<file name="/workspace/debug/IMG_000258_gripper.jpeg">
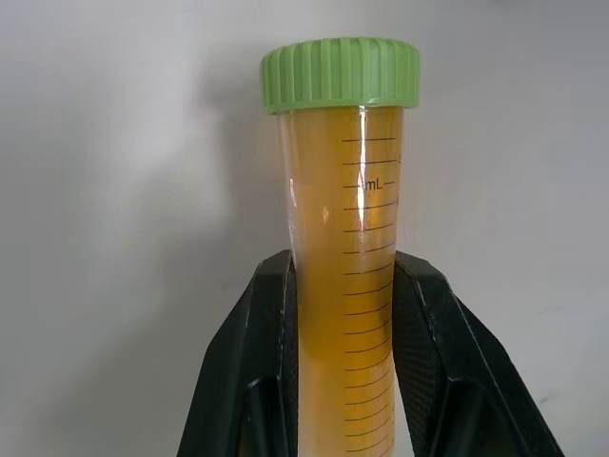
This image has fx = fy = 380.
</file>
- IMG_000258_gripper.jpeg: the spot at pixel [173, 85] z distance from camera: 105 mm.
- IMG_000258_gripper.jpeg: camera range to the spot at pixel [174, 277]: 117 mm.
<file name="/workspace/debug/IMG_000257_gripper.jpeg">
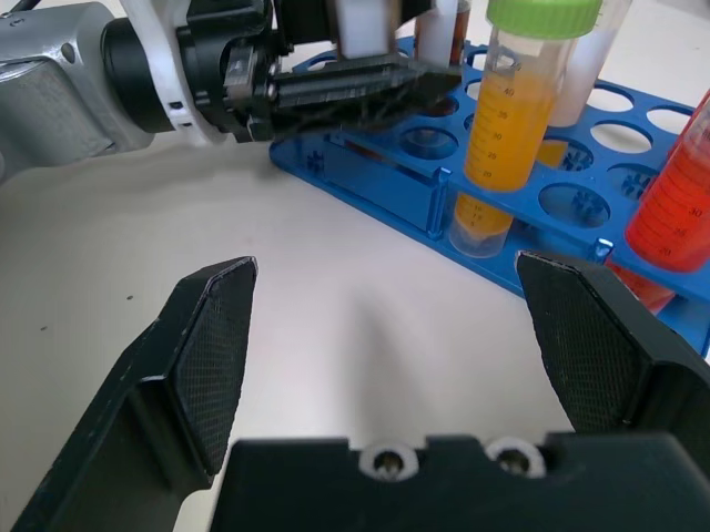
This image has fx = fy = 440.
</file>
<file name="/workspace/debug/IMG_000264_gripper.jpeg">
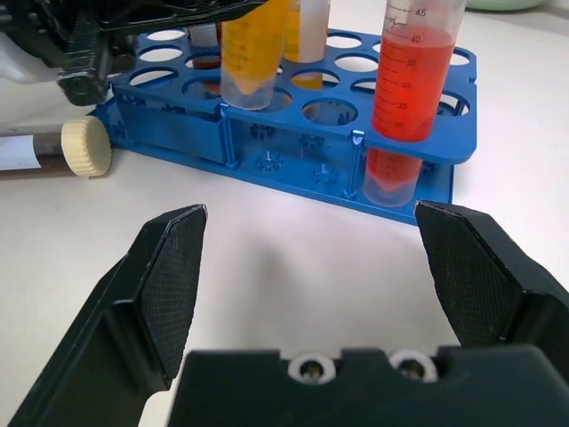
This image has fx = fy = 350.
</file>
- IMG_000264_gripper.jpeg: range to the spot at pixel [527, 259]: 66 mm.
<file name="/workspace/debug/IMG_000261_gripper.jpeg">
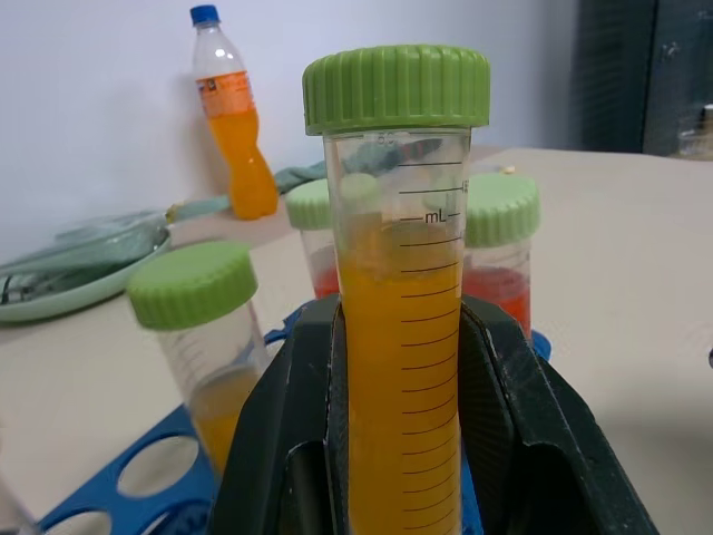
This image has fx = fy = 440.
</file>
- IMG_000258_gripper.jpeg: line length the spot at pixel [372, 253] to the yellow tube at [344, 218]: 10 mm.
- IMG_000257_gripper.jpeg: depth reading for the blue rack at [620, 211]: 179 mm.
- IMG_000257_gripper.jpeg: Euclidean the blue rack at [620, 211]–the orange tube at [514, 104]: 67 mm.
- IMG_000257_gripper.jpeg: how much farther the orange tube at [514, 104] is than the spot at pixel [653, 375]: 95 mm.
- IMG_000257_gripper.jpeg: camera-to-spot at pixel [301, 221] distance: 235 mm.
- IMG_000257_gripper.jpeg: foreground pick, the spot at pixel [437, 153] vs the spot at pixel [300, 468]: The spot at pixel [300, 468].
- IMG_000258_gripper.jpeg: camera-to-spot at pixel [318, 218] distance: 82 mm.
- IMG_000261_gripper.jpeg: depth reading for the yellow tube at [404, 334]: 81 mm.
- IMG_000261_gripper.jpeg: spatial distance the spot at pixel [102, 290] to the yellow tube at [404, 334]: 414 mm.
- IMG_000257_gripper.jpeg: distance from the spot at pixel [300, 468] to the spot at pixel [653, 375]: 51 mm.
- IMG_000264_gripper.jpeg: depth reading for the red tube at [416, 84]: 139 mm.
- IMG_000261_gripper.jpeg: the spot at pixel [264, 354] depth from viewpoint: 141 mm.
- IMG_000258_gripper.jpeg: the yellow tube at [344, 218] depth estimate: 80 mm.
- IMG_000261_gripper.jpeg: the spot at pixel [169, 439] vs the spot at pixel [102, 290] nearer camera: The spot at pixel [169, 439].
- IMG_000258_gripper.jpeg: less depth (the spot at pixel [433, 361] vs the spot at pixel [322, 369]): The spot at pixel [433, 361].
